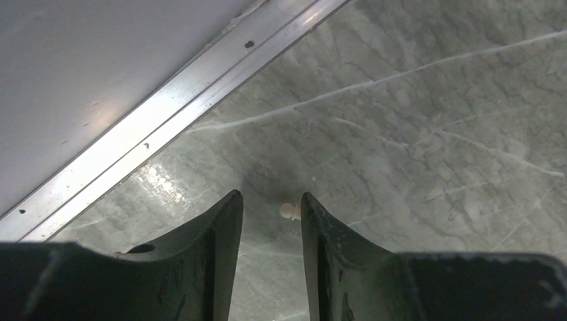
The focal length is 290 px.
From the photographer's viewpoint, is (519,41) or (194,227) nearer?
(194,227)

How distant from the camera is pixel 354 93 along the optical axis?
0.490ft

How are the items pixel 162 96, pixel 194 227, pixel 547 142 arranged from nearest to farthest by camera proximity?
1. pixel 194 227
2. pixel 162 96
3. pixel 547 142

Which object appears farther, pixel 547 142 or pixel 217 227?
pixel 547 142

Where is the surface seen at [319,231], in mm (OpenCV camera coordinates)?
(12, 22, 92)

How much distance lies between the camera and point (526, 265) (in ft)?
0.111

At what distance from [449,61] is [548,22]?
55 mm

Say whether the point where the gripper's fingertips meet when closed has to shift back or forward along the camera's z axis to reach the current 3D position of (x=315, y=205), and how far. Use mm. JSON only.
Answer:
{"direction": "back", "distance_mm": 31}

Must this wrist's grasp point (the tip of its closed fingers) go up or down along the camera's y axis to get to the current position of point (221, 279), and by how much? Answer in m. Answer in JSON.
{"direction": "down", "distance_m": 0.024}

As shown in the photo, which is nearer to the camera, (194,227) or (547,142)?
(194,227)

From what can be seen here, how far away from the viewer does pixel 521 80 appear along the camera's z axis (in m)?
0.157

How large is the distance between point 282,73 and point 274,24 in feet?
0.076

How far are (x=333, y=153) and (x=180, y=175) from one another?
0.082 meters

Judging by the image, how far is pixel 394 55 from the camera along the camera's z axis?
0.146 meters

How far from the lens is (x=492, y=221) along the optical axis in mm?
179

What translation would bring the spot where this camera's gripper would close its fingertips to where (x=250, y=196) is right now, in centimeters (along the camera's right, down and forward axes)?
(-1.2, 0.1, 0.9)

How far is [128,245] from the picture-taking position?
0.520ft

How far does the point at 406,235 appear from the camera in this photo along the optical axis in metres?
0.175

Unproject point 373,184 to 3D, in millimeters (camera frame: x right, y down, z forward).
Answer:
(51, 13, 164)

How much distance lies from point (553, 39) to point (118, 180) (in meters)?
0.242

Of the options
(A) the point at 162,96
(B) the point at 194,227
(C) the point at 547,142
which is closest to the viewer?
(B) the point at 194,227

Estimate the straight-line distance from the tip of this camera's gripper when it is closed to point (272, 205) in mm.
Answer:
13

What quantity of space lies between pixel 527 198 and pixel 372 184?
0.102 m

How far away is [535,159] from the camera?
6.71 inches

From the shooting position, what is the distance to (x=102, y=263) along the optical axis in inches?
1.60

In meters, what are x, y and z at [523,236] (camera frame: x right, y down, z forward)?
(0.155, 0.048, 0.184)
